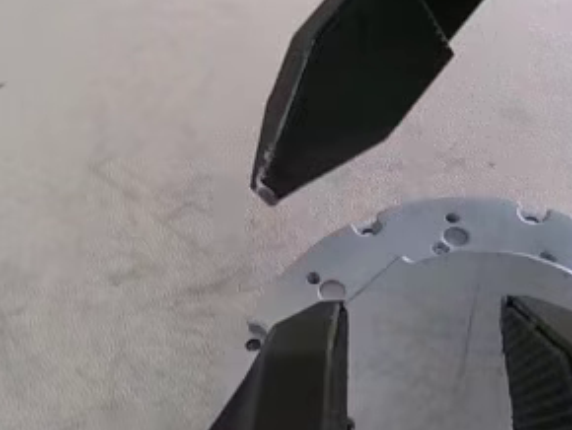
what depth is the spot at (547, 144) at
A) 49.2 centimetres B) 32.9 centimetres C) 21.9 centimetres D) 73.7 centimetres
C)
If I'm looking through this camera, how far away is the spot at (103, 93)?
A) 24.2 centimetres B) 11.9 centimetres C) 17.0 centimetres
A)
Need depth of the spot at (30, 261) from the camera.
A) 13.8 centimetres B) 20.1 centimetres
B)
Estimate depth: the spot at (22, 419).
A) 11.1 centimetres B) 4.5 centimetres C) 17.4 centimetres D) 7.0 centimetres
C)
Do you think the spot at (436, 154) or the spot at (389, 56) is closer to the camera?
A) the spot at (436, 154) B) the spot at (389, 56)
B)
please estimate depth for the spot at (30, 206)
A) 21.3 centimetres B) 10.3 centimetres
A)
